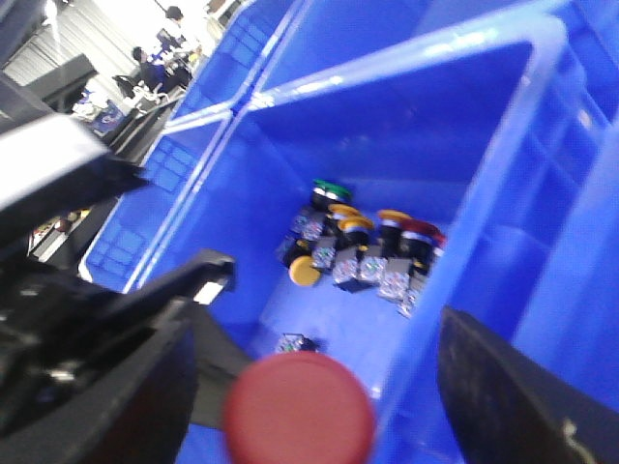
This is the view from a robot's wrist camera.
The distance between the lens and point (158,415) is 9.2 cm.
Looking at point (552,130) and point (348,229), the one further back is point (348,229).
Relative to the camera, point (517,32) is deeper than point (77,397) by 17.4 cm.
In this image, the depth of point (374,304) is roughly 45.9 cm.
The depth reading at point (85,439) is 6.8 cm.
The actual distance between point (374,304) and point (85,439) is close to 40.6 cm.
